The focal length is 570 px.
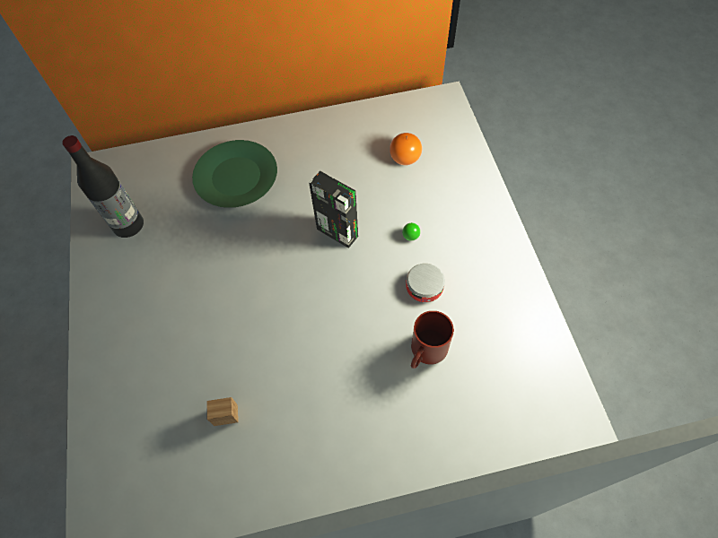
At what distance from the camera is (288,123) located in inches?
60.60

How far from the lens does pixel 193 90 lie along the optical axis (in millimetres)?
1600

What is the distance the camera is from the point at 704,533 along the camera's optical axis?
70.81 inches

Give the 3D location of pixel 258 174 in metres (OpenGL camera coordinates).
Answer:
(-0.256, 0.240, -1.454)

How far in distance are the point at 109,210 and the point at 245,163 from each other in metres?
0.36

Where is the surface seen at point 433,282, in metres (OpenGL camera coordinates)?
(0.162, -0.031, -1.257)

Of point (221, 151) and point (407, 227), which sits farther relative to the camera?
point (221, 151)

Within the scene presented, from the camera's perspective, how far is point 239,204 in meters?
1.40

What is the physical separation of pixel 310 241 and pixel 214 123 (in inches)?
24.14

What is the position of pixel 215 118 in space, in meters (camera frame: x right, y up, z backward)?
(-0.427, 0.449, -1.710)

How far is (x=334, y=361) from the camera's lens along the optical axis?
1.21 metres

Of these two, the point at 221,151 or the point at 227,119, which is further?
the point at 227,119

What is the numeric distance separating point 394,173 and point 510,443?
69.9cm

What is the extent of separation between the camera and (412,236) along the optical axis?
132.0 centimetres

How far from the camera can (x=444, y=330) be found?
1202 millimetres

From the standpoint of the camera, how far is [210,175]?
57.29 inches

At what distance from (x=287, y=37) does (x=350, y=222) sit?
596 mm

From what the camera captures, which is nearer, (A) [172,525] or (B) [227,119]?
(A) [172,525]

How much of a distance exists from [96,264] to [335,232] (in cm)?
56.7

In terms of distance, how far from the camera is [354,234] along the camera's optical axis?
133.3 cm

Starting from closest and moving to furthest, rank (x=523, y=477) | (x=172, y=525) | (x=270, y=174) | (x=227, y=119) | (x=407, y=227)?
(x=523, y=477), (x=172, y=525), (x=407, y=227), (x=270, y=174), (x=227, y=119)

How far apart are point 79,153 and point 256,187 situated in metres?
0.41

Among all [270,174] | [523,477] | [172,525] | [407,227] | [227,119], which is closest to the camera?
[523,477]
